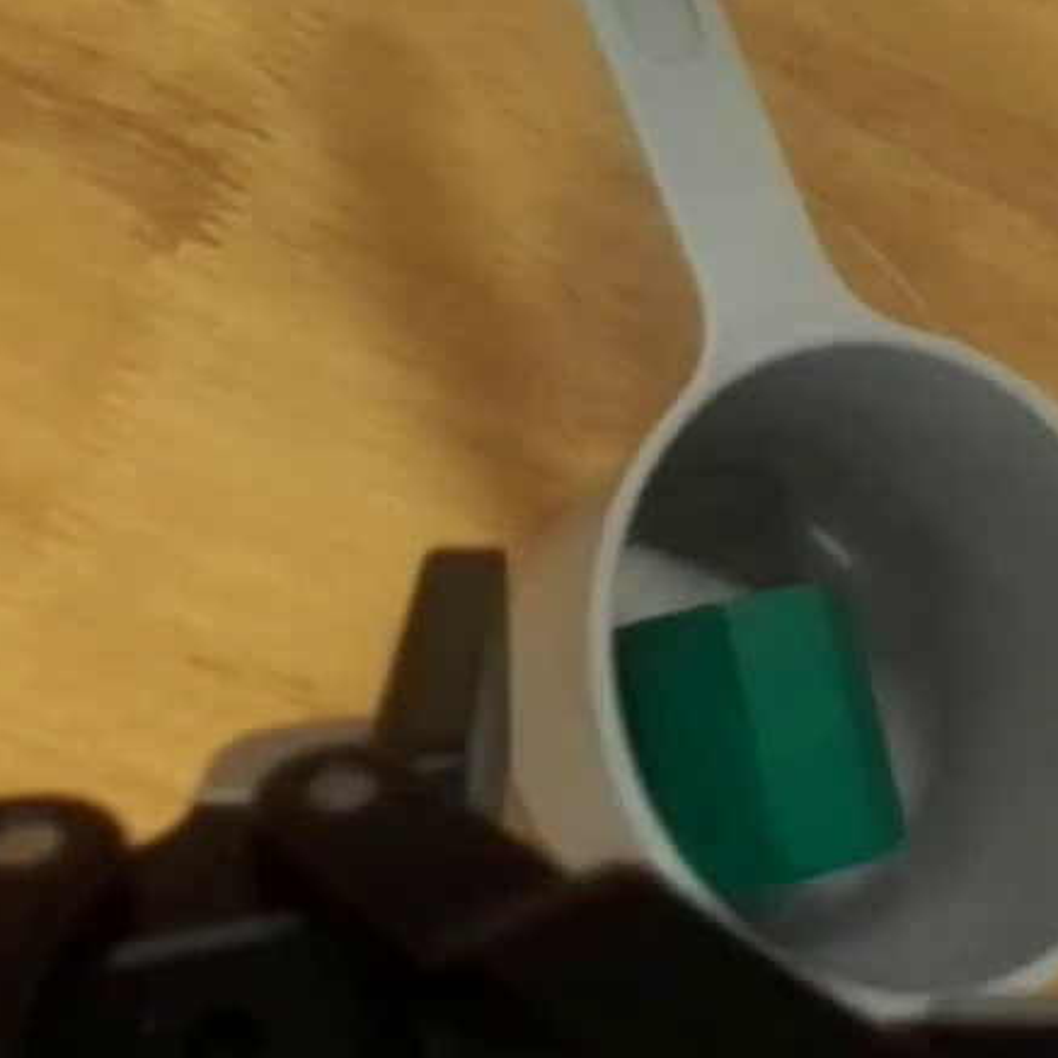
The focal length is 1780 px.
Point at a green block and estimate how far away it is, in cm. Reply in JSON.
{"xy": [742, 674], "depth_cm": 24.6}
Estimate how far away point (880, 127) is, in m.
0.314
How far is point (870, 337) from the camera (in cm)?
22.8
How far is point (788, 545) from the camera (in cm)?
28.2
